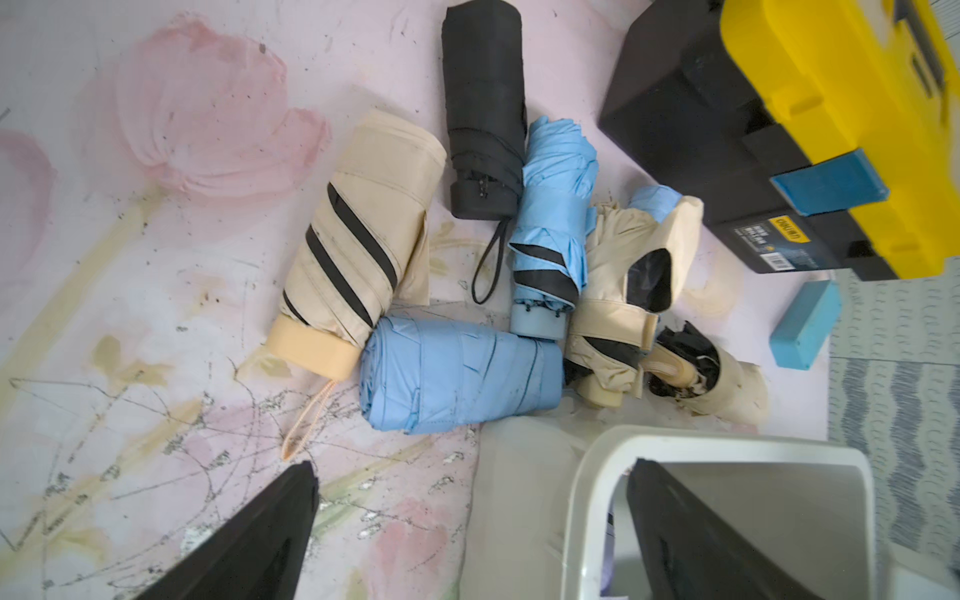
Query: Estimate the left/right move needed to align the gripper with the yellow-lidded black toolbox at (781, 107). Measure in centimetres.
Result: Right by 23.3 cm.
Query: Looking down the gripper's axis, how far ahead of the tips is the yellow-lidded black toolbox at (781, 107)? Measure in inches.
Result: 8.8 in.
